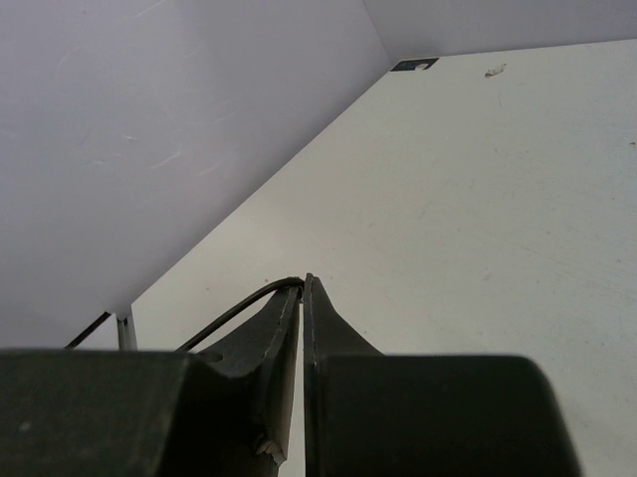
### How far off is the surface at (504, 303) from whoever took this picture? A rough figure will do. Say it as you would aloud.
thirty-one centimetres

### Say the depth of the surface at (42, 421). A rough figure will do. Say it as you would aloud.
three centimetres

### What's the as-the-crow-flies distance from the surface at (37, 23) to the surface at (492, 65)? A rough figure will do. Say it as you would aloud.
sixty-five centimetres

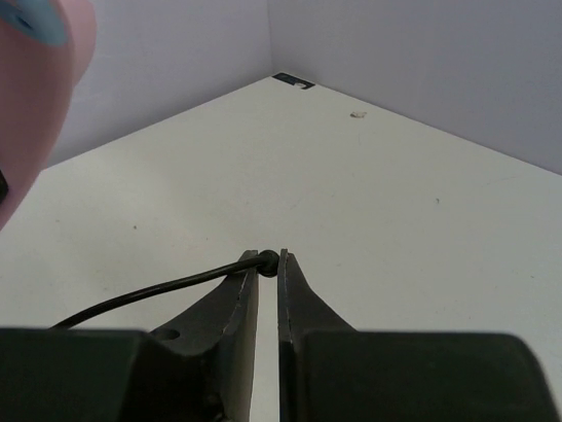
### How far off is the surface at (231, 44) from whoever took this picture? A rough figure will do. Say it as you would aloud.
eighty-five centimetres

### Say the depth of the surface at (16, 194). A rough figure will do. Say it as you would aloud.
sixteen centimetres

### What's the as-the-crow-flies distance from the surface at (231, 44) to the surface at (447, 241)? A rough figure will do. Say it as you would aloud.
sixty-one centimetres

